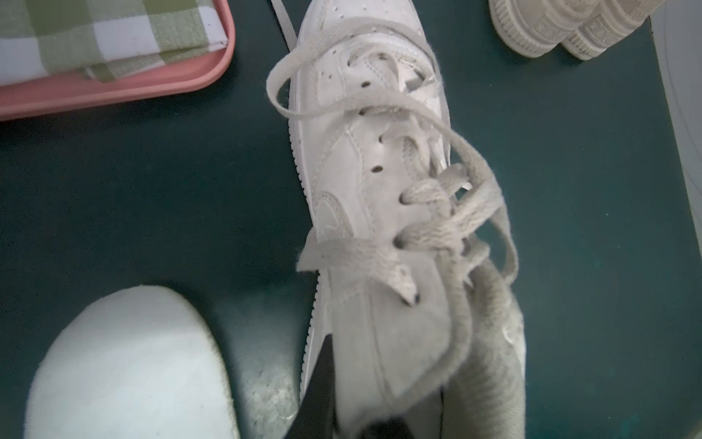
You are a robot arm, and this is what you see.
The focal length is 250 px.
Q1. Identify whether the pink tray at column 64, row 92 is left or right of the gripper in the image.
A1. Left for the pink tray at column 64, row 92.

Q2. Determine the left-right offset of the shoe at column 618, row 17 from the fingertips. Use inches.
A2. It's 9.1 inches right.

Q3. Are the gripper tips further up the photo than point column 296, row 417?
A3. Yes.

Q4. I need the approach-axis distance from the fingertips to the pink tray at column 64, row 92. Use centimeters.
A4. It's 6.1 centimeters.

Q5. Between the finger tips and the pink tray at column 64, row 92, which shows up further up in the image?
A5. The pink tray at column 64, row 92 is further up in the image.

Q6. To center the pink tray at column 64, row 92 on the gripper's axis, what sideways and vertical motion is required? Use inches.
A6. You'd move 5.1 inches left and 3.3 inches up.

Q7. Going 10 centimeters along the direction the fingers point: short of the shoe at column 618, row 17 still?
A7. Yes.

